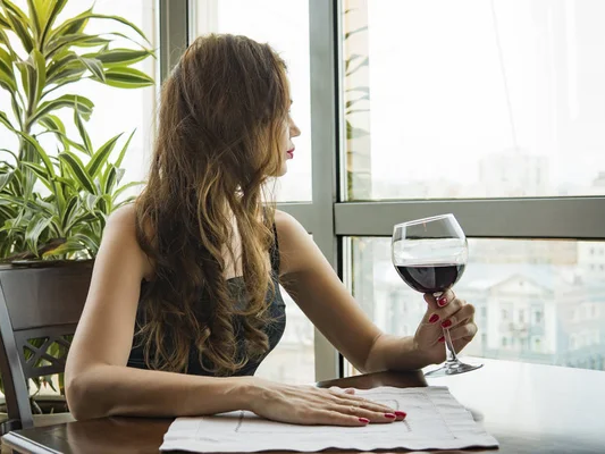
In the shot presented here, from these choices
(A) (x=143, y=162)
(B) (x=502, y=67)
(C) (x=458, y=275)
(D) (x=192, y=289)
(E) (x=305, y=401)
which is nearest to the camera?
(E) (x=305, y=401)

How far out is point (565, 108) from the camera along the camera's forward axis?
2.21 meters

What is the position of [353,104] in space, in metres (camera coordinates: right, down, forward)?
(0.18, -0.42, 2.77)

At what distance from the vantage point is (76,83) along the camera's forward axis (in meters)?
3.40

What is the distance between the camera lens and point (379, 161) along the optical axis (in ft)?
8.84

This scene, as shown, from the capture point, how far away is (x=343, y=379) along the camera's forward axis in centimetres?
138

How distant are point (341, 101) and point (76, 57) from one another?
3.00ft

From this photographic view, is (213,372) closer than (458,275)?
No

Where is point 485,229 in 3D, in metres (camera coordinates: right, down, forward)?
(0.53, 0.01, 2.29)

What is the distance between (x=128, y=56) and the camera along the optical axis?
2851 mm

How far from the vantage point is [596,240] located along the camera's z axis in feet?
6.84

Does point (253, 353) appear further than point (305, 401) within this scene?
Yes

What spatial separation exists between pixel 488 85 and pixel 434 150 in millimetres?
271

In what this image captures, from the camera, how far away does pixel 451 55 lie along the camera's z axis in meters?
2.50

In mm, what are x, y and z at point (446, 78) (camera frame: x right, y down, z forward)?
(455, -468, 2514)

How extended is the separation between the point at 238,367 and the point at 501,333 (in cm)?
103

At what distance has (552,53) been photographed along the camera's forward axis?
2.23 meters

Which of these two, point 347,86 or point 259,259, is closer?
point 259,259

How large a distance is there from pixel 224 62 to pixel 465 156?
1037mm

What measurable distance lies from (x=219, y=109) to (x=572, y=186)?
1.06 m

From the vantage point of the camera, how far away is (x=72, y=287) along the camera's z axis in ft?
5.75

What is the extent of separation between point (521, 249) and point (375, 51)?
2.86ft

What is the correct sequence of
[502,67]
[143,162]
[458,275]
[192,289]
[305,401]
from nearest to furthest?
[305,401] < [458,275] < [192,289] < [502,67] < [143,162]
